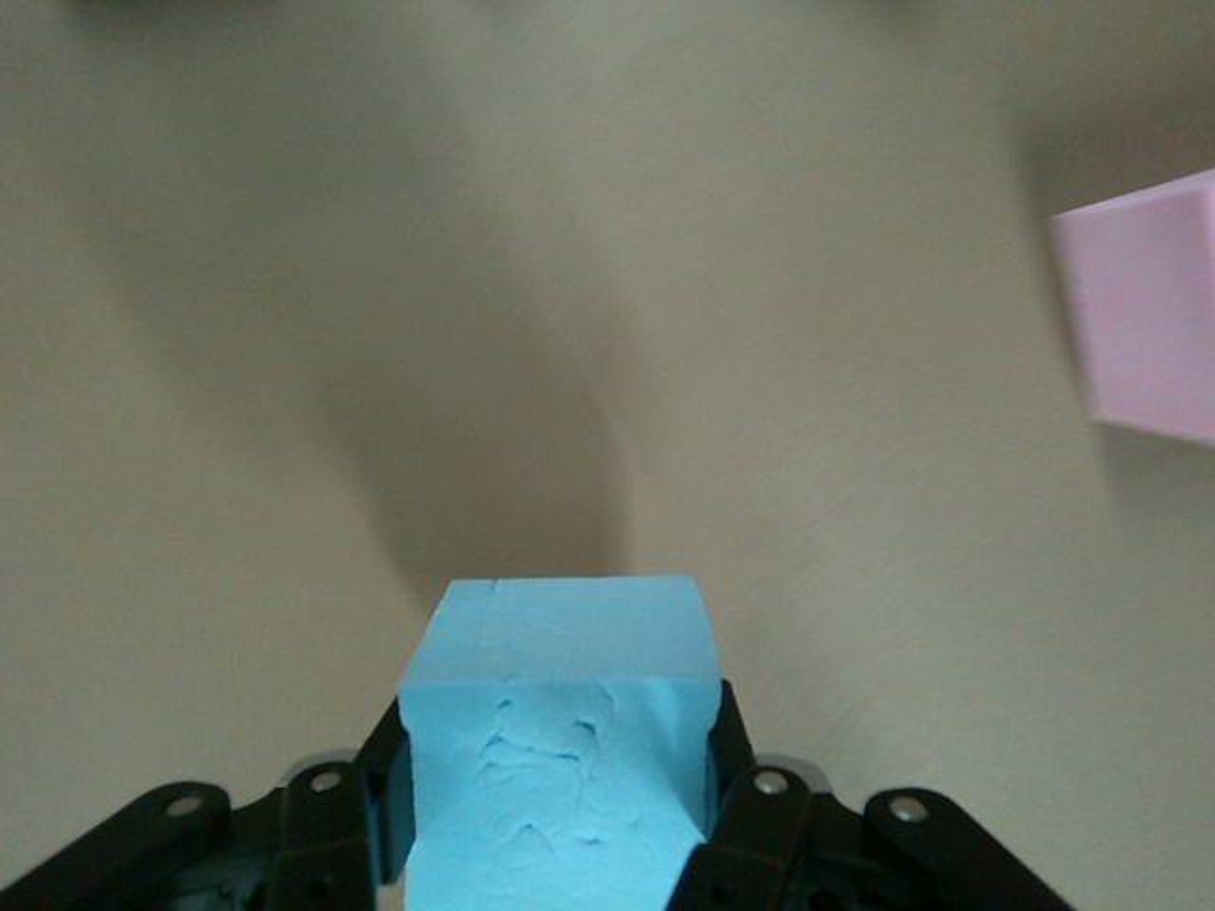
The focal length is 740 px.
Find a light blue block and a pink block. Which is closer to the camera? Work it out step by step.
Light blue block: at (559, 697), depth ≈ 12.8 cm
Pink block: at (1136, 255), depth ≈ 18.2 cm
Comparison: 12.8 < 18.2
Closer: light blue block
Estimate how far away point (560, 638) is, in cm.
14.4
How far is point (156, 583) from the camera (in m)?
0.246
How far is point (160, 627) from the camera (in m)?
0.249
